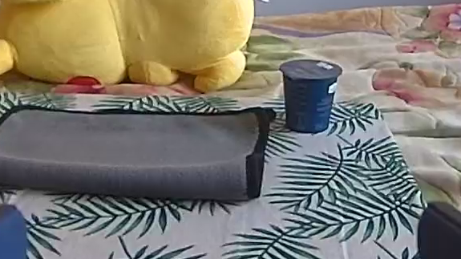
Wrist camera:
1. Should I tell a person facing the camera to turn to their left from the yellow plush toy located at 95,4 to find the dark blue cup located at 309,80?
yes
2. For the longest reach from an image edge to the dark blue cup located at 309,80, should the arm enter from the right or left edge?
left
3. Tearing strips off a print of this image starting at its bottom, which of the dark blue cup located at 309,80 or the yellow plush toy located at 95,4 is torn away first?
the dark blue cup
